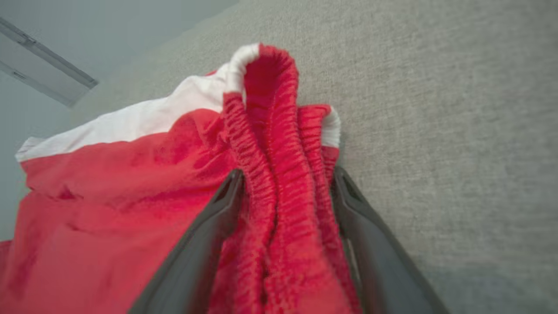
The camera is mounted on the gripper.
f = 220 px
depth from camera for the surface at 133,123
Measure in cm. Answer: 14.9
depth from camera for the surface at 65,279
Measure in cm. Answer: 12.2
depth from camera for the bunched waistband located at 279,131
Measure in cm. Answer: 9.0
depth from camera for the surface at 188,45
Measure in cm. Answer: 22.7
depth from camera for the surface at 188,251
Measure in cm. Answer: 6.5
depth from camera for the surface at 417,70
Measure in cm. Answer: 9.1
